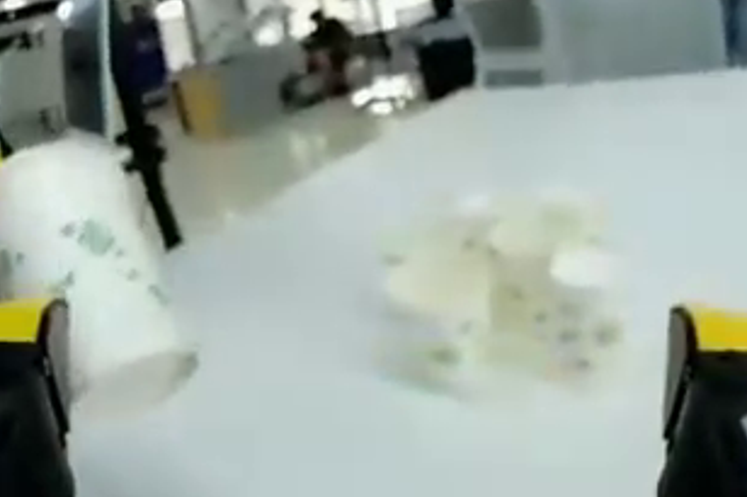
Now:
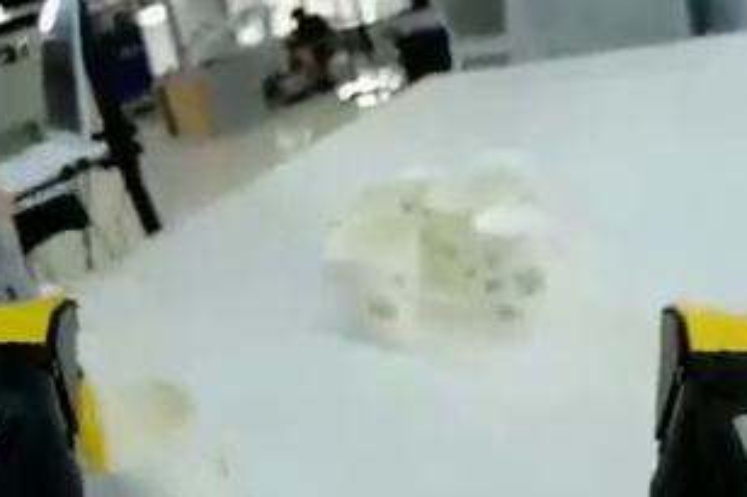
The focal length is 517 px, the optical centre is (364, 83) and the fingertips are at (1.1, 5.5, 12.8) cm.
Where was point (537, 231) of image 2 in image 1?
[620, 281]
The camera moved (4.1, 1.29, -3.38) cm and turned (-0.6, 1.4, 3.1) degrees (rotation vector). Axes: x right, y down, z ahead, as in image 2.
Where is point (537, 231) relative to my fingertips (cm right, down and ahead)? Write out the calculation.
In image 1: (620, 281)
Lens distortion: too large to triangulate
Estimated depth ≈ 30.3 cm
Right of the camera ≈ 10.9 cm
Down from the camera ≈ 9.3 cm
Offset = (right, down, depth) - fingertips = (10.9, 9.3, 30.3) - (1.1, 5.5, 12.8) = (9.8, 3.8, 17.5) cm
Would closing now pinch that exact spot? no
